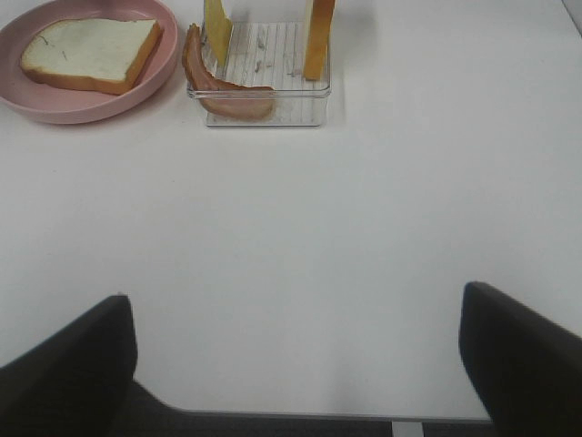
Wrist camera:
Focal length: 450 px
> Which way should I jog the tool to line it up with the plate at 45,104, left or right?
Left.
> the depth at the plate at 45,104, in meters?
0.462 m.
